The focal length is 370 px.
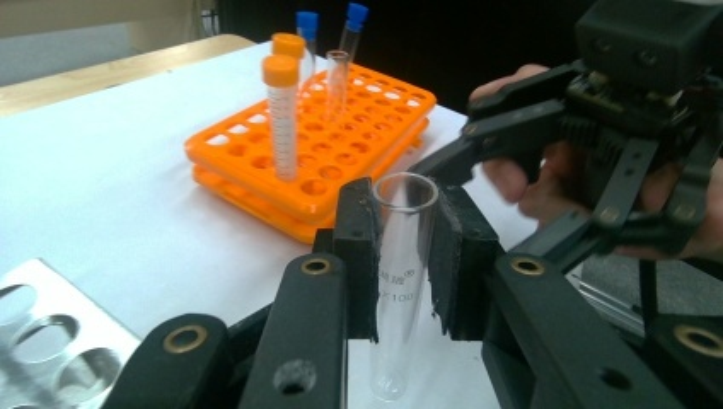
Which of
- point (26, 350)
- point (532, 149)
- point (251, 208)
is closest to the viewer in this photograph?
point (26, 350)

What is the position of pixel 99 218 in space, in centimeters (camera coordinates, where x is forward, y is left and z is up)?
(26.8, 19.1, -1.0)

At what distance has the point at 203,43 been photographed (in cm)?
58.1

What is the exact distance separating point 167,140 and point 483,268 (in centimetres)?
34.7

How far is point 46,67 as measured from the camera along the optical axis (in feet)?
5.314

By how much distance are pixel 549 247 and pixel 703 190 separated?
6.9 cm

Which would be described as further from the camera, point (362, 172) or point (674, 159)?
point (362, 172)

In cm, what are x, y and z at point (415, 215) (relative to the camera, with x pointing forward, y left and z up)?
(8.7, -1.3, -0.3)

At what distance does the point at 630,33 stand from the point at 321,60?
44.9cm

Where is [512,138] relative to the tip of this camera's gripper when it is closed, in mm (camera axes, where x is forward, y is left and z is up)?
(72, -65, 35)

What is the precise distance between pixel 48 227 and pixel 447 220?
29.0 centimetres

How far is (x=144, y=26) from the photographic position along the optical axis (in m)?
1.620

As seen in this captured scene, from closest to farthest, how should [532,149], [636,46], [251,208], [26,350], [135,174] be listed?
1. [26,350]
2. [636,46]
3. [532,149]
4. [251,208]
5. [135,174]

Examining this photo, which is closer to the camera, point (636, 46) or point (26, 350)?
point (26, 350)

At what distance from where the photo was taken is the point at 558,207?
0.656ft

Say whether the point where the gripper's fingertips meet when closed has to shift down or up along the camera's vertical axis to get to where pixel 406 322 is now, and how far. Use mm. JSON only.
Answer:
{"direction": "down", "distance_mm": 31}

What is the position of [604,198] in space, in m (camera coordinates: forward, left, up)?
(0.141, -0.093, 0.002)

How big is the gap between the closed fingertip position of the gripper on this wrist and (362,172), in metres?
0.175

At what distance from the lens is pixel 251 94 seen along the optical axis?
440 millimetres

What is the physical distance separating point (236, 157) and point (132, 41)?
1997mm

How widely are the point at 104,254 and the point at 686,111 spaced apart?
1.083 feet

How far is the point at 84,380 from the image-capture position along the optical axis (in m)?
0.123

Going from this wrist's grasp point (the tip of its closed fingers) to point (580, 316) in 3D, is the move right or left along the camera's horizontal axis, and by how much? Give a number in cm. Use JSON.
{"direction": "right", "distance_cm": 2.5}

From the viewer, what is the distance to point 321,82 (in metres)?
0.389

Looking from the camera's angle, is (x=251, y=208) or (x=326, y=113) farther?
(x=326, y=113)

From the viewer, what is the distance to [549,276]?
0.231ft

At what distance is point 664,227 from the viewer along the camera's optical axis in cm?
13.4
